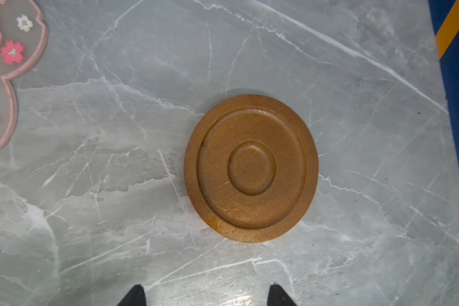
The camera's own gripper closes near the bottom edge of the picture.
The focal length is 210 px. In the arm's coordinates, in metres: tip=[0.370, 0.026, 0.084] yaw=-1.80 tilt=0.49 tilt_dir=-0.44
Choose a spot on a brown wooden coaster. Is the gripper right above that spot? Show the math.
Brown wooden coaster: pixel (251, 168)
Going straight down, the gripper lands at: (193, 246)
Offset right in the picture ~ 0.046 m
Offset up in the picture ~ 0.059 m
Picture right, in the arm's axes = (cos(yaw), sin(yaw)) = (cos(-1.80), sin(-1.80)) = (-0.227, -0.974)
Picture up, in the arm's axes = (-sin(yaw), cos(yaw)) = (0.974, -0.227)
Move = offset right * picture right + offset up * picture up = 0.046 * (-0.227, -0.974) + 0.059 * (0.974, -0.227) = (0.047, -0.058) m
New position = tip + move = (0.370, 0.026) + (0.047, -0.058) = (0.417, -0.032) m
Distance to move = sqrt(0.047**2 + (-0.058)**2) = 0.075 m
Lined up (within 0.02 m)? 0.075 >= 0.02, so no
